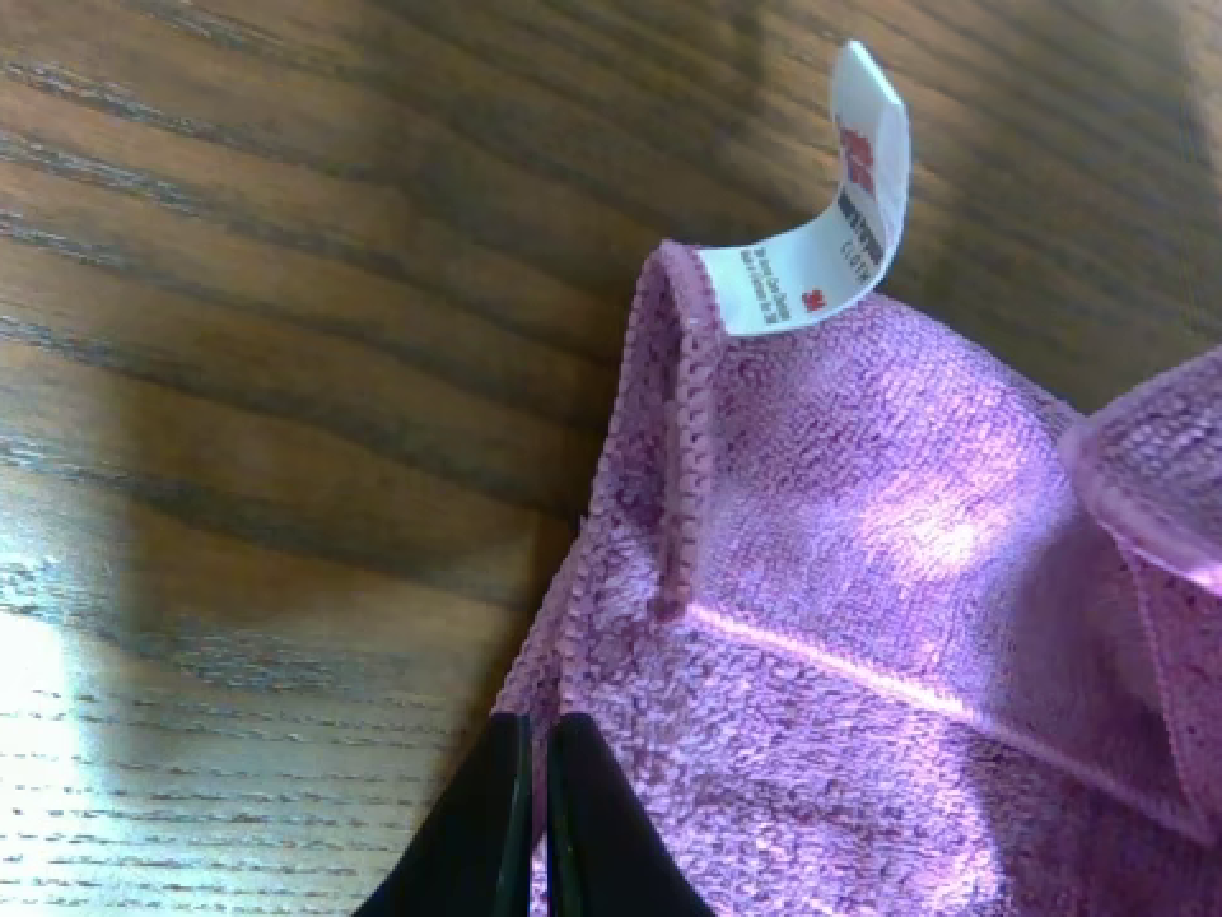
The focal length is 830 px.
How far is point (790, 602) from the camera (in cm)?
13.6
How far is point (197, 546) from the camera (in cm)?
10.8
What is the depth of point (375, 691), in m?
0.119
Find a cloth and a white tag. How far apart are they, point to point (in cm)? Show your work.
Cloth: pixel (943, 650), depth ~ 14.6 cm
White tag: pixel (790, 278), depth ~ 12.8 cm
Difference across the image ~ 7.0 cm
Depth difference = 14.6 - 12.8 = 1.8 cm
Distance = sqrt(difference across the image**2 + depth difference**2) = sqrt(7.0**2 + 1.8**2) = 7.2 cm
